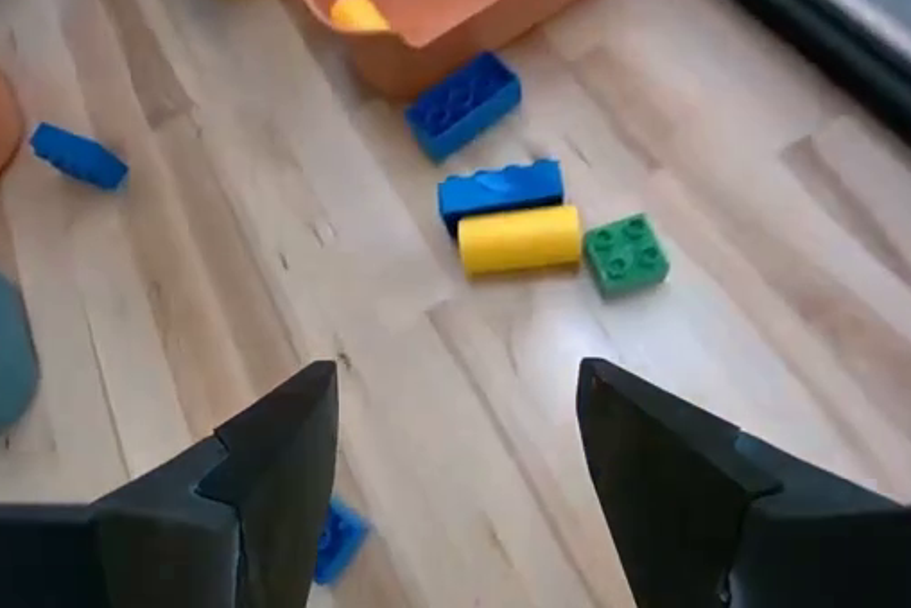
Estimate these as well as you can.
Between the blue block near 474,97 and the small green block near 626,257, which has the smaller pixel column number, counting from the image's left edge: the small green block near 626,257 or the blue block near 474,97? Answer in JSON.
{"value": "the blue block"}
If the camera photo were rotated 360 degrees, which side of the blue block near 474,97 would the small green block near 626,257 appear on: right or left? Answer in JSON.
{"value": "right"}
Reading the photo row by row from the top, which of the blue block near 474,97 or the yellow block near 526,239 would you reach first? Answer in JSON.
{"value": "the blue block"}
